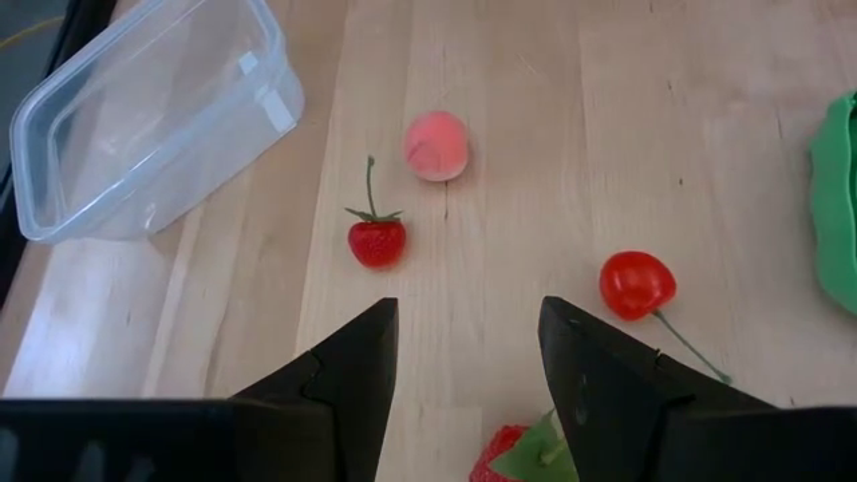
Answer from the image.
### Printed on a clear overhead transparency and flipped over, which side of the pink round fruit located at (438, 145) would the red cherry located at (636, 284) show up on, right or left?
left

### Counting objects from the left edge of the photo, would the red cherry located at (636, 284) be counted before the pink round fruit located at (438, 145)?
no

